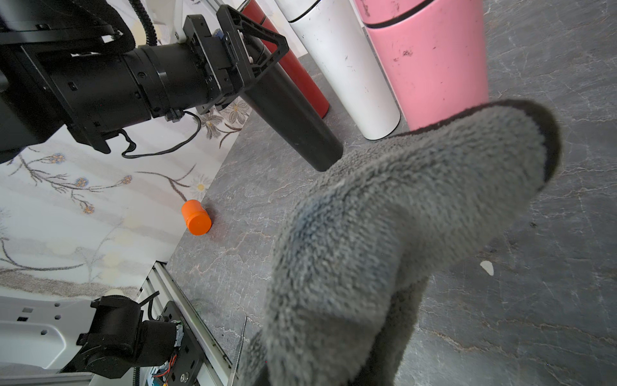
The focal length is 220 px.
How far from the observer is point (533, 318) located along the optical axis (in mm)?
167

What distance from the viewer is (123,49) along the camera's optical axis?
6.62 inches

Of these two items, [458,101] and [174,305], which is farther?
[174,305]

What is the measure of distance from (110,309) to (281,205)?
0.296m

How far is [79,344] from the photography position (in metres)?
0.283

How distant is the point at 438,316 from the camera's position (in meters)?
0.203

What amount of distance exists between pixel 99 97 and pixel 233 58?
10.5cm

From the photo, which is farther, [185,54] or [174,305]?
[174,305]

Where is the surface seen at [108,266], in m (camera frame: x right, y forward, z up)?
(-0.546, 0.576, -0.196)

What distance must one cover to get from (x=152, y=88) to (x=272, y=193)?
0.291 meters

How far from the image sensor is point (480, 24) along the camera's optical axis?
127 mm

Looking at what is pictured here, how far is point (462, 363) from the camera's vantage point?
0.179 m

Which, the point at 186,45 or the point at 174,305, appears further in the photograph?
the point at 174,305

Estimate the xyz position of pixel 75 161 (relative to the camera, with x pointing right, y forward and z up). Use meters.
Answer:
(-0.567, 0.516, 0.058)

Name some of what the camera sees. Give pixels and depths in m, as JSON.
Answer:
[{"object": "grey fleecy cloth", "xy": [400, 217], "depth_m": 0.052}]

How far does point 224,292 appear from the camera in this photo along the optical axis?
407 mm

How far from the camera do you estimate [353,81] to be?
0.859 ft

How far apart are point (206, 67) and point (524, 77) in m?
0.356
